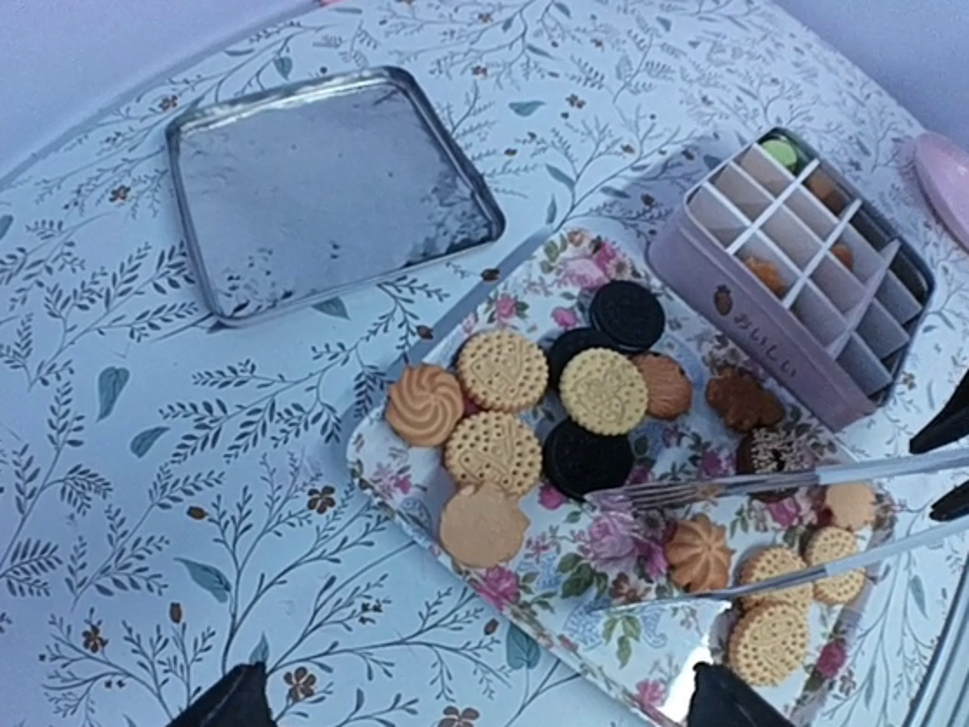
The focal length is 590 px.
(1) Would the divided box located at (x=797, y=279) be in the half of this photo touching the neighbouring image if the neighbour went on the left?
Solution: No
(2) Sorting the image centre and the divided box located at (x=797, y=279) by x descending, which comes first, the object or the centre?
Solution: The object
